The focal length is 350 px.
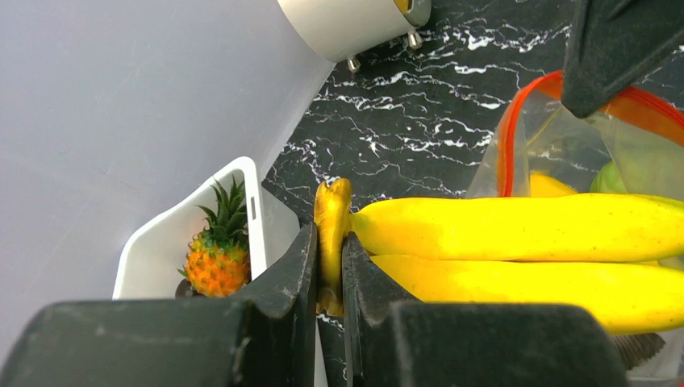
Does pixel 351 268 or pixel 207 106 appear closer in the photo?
pixel 351 268

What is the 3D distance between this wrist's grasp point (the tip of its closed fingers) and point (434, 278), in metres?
0.05

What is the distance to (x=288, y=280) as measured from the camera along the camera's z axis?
0.09 metres

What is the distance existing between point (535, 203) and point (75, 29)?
585 millimetres

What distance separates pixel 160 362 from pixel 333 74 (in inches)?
29.29

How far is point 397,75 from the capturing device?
0.62 metres

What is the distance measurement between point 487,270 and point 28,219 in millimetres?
615

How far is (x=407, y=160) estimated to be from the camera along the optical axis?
52.4cm

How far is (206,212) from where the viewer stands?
0.52m

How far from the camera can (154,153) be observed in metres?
0.58

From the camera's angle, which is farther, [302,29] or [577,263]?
[302,29]

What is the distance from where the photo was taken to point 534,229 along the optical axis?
6.41 inches

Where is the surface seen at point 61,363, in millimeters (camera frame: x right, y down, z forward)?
(-24, 15, 31)

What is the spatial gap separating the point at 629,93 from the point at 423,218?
9.9cm

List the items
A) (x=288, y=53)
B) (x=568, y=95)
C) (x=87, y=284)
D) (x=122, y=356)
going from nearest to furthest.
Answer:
1. (x=122, y=356)
2. (x=568, y=95)
3. (x=87, y=284)
4. (x=288, y=53)

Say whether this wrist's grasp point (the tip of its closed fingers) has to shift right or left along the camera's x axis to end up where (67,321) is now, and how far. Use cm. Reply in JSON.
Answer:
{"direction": "left", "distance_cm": 2.4}

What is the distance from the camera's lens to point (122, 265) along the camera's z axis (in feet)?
1.88

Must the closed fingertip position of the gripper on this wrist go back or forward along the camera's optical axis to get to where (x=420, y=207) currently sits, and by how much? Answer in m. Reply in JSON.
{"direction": "forward", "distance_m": 0.039}

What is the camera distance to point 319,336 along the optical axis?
479 mm

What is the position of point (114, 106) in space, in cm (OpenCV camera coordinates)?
(-33.5, -13.6, 52.1)

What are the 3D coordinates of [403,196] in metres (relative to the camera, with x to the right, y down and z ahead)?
(0.097, -0.001, 0.501)

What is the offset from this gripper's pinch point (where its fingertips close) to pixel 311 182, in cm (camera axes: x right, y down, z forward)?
(-4.1, -4.4, 47.4)

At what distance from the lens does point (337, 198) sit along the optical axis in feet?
0.47

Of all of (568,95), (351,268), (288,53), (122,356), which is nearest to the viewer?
(122,356)

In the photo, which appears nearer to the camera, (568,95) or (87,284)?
(568,95)

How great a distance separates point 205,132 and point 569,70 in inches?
23.29

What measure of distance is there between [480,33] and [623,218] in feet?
1.62
